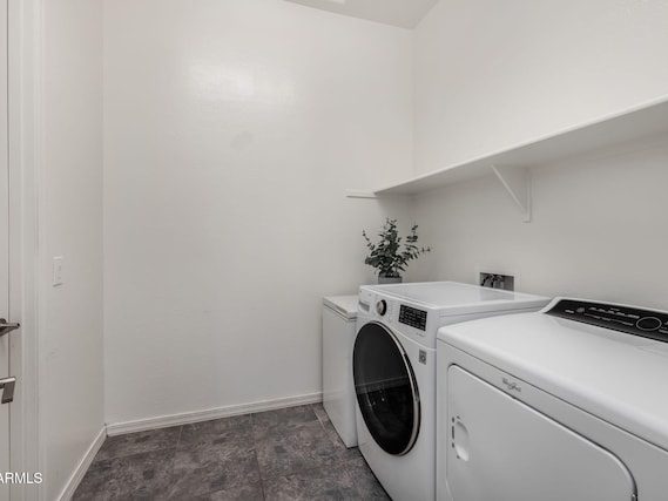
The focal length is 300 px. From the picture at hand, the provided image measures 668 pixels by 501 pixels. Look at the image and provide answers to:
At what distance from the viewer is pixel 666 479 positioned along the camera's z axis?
0.48 metres

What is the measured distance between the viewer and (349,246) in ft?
7.45

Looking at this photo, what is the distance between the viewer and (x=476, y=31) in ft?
5.96

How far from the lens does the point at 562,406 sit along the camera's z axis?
627 millimetres

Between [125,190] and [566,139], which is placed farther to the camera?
[125,190]

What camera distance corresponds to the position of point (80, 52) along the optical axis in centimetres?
147

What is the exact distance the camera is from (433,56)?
219 centimetres

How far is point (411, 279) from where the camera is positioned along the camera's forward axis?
94.7 inches

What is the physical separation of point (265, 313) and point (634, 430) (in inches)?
72.8

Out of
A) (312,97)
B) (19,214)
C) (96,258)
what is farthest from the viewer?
(312,97)

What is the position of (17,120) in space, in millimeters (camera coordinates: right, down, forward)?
(-1109, -456, 1039)

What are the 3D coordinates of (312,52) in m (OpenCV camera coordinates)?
(-0.15, -1.45, 2.17)

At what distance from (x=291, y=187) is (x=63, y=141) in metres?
1.20

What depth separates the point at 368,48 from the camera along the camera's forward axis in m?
2.32

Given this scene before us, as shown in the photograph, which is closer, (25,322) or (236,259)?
(25,322)

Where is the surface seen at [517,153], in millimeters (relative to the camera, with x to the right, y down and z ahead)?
(785, -418, 1278)

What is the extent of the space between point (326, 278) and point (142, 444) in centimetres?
148

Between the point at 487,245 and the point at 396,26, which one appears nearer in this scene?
the point at 487,245

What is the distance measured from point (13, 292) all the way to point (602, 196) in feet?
7.35

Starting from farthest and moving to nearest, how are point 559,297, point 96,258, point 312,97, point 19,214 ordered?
point 312,97
point 96,258
point 559,297
point 19,214

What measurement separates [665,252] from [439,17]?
2035mm

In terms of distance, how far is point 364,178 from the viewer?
232 centimetres

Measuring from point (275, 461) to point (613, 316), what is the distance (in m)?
1.65
